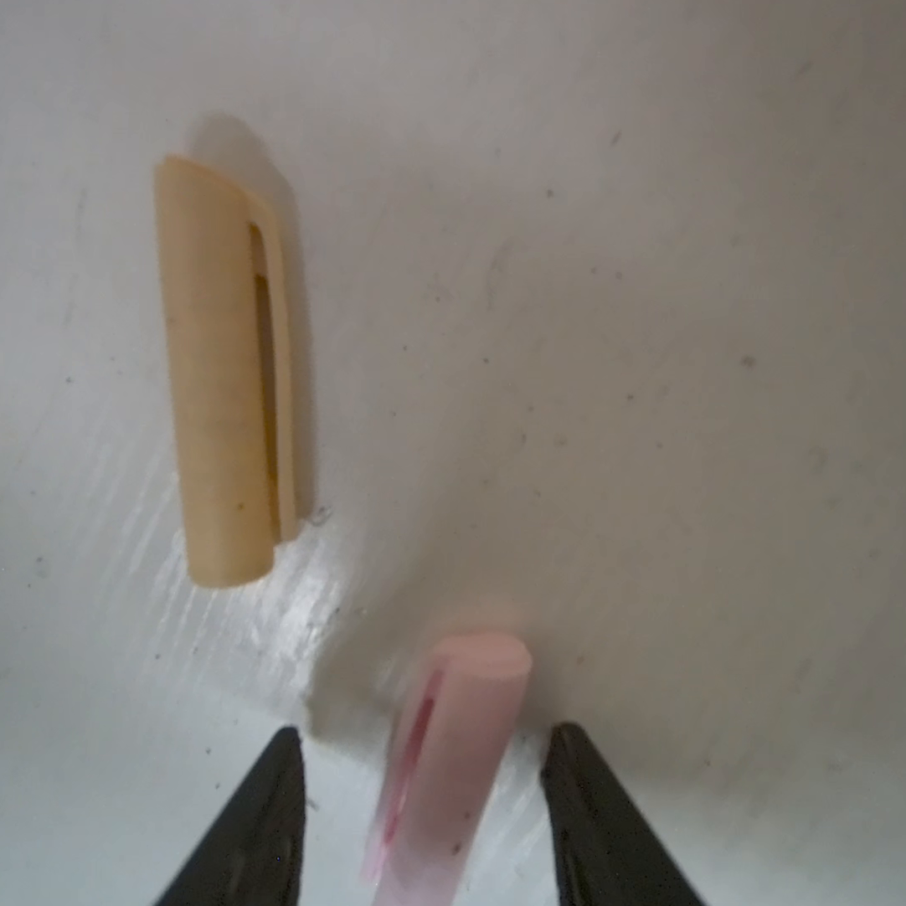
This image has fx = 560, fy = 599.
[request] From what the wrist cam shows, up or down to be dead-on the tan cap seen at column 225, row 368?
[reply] Up
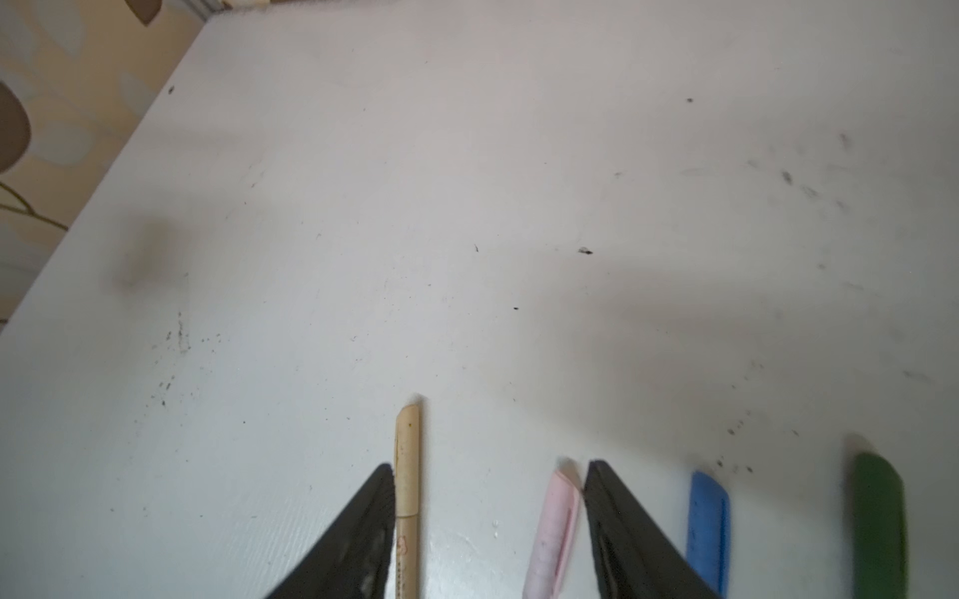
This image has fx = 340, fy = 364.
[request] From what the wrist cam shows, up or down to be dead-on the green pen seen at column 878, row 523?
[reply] Down
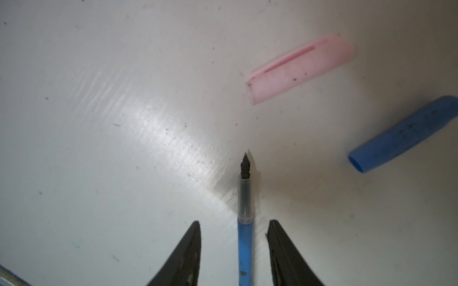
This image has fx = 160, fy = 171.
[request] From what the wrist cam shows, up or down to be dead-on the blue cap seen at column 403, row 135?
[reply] Up
